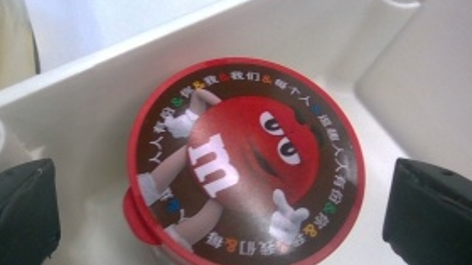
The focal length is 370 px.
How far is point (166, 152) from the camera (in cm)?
9.6
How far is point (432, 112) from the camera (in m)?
0.17
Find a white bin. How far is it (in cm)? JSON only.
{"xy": [427, 61], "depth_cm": 16.2}
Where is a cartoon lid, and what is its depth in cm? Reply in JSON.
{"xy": [246, 166], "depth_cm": 9.4}
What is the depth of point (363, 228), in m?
0.17
